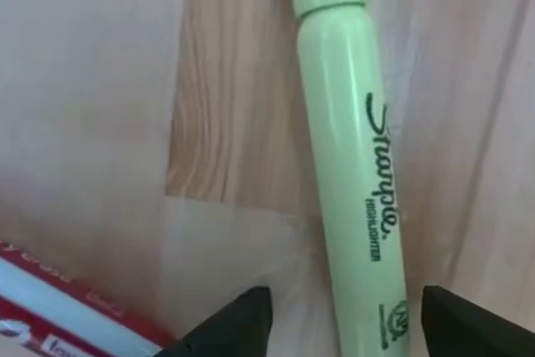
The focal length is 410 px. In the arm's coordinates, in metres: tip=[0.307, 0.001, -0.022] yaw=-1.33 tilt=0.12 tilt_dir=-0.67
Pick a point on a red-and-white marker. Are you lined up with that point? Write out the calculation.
Red-and-white marker: pixel (13, 297)
Going straight down, the gripper lands at: (344, 297)
Error right in the image ~ -0.069 m
Error up in the image ~ 0.014 m
Image right, in the arm's axes = (cos(yaw), sin(yaw)) = (cos(-1.33), sin(-1.33)) = (0.238, -0.971)
Image up, in the arm's axes = (-sin(yaw), cos(yaw)) = (0.971, 0.238)
Move = error right * image right + error up * image up = -0.069 * (0.238, -0.971) + 0.014 * (0.971, 0.238) = (-0.003, 0.070) m
Target = tip + move = (0.307, 0.001) + (-0.003, 0.070) = (0.304, 0.071) m
Length of the move = sqrt((-0.003)**2 + 0.070**2) = 0.070 m
Lined up (within 0.02 m)? 0.070 >= 0.02, so no
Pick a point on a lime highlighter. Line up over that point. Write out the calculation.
Lime highlighter: pixel (353, 215)
Going straight down, the gripper lands at: (344, 297)
Error right in the image ~ -0.003 m
Error up in the image ~ 0.027 m
Image right, in the arm's axes = (cos(yaw), sin(yaw)) = (cos(-1.33), sin(-1.33)) = (0.238, -0.971)
Image up, in the arm's axes = (-sin(yaw), cos(yaw)) = (0.971, 0.238)
Move = error right * image right + error up * image up = -0.003 * (0.238, -0.971) + 0.027 * (0.971, 0.238) = (0.026, 0.009) m
Target = tip + move = (0.307, 0.001) + (0.026, 0.009) = (0.333, 0.010) m
Length of the move = sqrt(0.026**2 + 0.009**2) = 0.028 m
Lined up before moving (within 0.02 m)? 0.028 >= 0.02, so no
